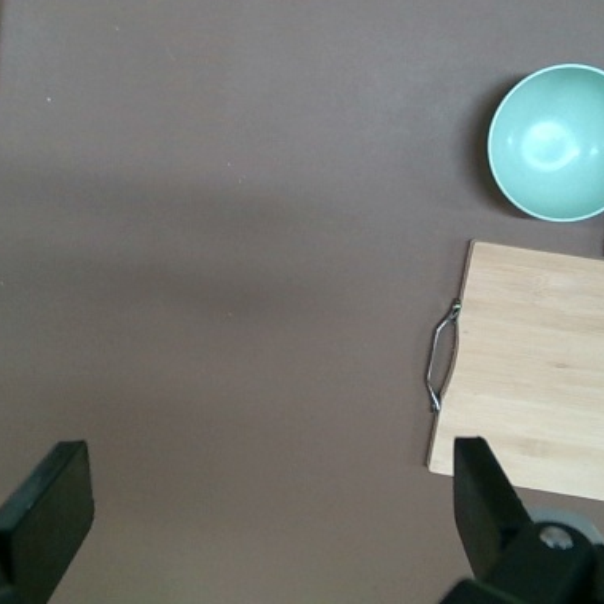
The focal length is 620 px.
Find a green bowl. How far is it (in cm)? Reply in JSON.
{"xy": [568, 134], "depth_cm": 56.4}
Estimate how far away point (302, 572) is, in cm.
64.6
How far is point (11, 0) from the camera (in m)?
0.579
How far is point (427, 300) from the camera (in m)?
0.600
